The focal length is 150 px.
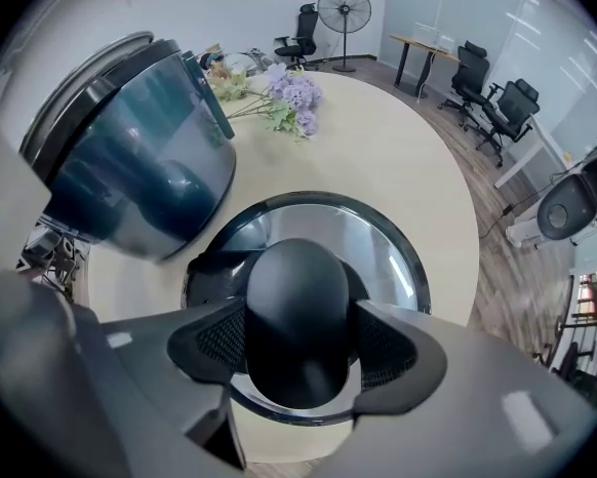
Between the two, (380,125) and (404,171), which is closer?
(404,171)

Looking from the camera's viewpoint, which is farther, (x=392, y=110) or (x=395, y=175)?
(x=392, y=110)

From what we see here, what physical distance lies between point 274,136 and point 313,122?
0.259 feet

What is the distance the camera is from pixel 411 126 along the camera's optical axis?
0.221 metres

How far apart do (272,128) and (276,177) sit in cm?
12.9

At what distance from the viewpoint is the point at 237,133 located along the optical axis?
27.3cm

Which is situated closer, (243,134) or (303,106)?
(303,106)

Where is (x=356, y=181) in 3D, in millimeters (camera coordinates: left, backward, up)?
(-82, -201, 82)

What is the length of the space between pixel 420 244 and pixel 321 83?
474mm

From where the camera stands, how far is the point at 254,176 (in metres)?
0.227

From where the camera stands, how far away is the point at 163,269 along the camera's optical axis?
0.198 m

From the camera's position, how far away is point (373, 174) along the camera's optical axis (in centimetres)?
20.0

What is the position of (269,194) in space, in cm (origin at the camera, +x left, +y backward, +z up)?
(4.2, -21.3, 6.3)

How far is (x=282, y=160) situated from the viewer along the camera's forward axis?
0.229 metres

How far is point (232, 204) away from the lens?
0.712 ft

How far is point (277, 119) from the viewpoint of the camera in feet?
0.767

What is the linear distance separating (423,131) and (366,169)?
185 millimetres

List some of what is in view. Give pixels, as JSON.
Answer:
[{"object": "black knob", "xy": [296, 299]}]
